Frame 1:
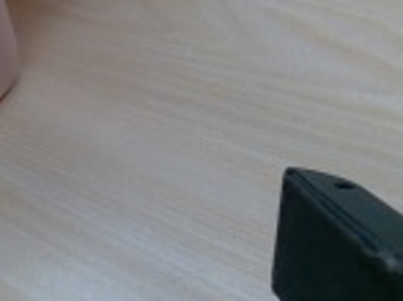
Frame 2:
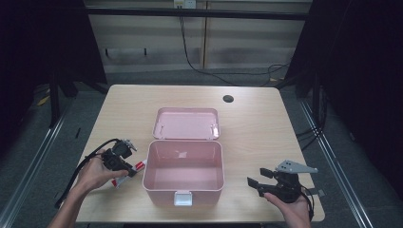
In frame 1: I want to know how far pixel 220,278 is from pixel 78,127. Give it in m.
approx. 0.078 meters
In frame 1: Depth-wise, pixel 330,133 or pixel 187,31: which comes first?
pixel 330,133
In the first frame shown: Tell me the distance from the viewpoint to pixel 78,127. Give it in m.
approx. 0.219 meters
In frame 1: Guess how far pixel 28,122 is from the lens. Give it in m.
approx. 0.221 meters
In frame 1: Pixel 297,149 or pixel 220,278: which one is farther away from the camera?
pixel 297,149
